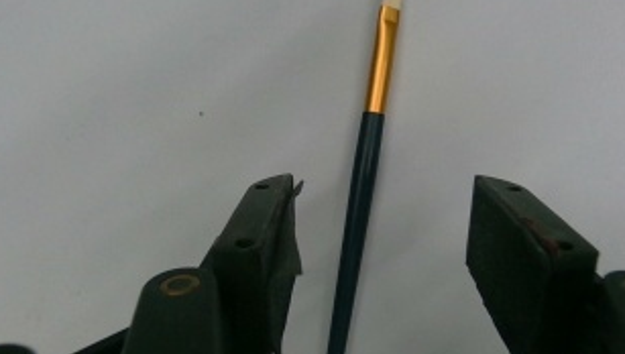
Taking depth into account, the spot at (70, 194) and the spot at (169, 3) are 7.8 cm apart.
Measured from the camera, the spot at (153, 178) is 16.0 cm away.
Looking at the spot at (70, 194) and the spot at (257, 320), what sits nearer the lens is the spot at (257, 320).
